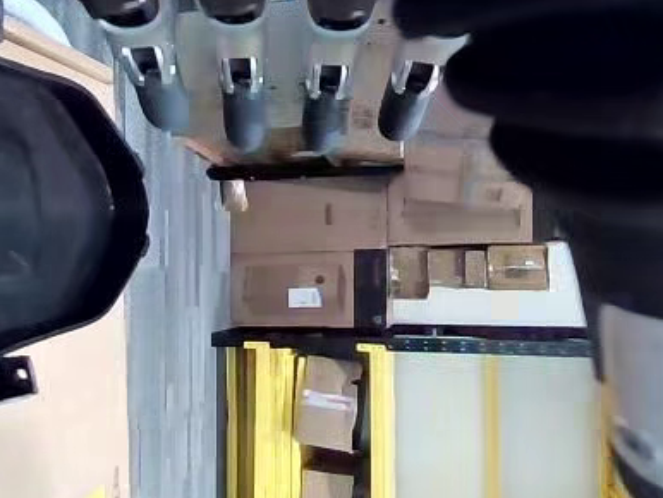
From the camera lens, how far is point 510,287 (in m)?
1.520

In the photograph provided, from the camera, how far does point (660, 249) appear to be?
12.4cm

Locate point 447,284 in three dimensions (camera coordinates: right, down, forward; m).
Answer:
(0.323, 0.102, 1.543)

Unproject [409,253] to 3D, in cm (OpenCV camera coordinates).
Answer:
(21.8, 1.4, 153.7)

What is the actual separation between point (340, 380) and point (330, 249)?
36.8 cm

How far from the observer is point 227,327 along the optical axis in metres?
1.566

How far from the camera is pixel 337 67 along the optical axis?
0.162m

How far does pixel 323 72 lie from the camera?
0.170 metres

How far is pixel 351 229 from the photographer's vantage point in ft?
5.027

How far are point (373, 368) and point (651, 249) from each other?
1.359 m

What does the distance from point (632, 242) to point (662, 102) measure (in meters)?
0.039

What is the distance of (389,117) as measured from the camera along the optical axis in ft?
0.701

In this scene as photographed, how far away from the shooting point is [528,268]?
149.4 cm

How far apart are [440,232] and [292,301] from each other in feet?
1.504

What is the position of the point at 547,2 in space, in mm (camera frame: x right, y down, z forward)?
(33, -38, 88)

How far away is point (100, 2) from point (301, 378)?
1390 mm

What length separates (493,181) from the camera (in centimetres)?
143.2
